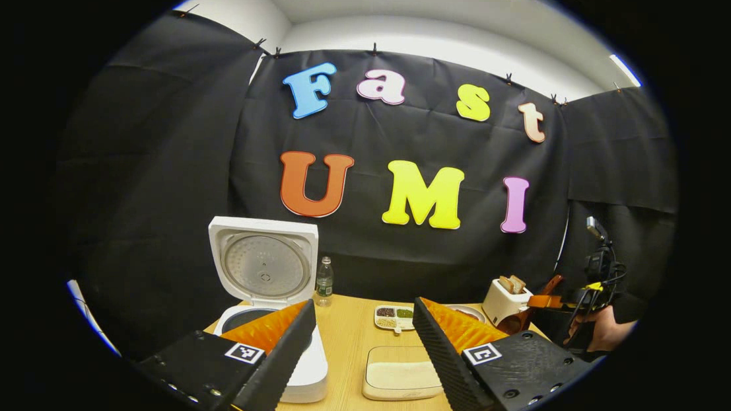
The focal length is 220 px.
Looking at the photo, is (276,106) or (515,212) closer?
(515,212)

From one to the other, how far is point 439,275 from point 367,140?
75.2 centimetres

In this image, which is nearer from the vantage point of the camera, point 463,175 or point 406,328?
point 406,328

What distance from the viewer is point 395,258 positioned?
86.9 cm

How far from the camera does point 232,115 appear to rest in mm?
784

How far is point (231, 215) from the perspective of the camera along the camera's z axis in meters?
0.869

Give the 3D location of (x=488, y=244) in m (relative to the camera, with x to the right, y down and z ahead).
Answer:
(0.555, 0.196, 0.816)

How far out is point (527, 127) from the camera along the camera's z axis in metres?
0.761

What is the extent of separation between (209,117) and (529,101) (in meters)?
1.616

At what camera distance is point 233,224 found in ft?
1.189

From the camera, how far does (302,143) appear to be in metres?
0.901

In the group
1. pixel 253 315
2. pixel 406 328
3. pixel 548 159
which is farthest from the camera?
pixel 548 159

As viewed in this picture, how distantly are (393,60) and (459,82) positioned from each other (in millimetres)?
369

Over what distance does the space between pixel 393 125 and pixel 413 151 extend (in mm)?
159

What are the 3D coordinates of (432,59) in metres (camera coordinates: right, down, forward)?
(0.354, -0.904, 0.831)

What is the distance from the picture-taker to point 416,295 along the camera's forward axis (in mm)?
855

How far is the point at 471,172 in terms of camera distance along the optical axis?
32.97 inches
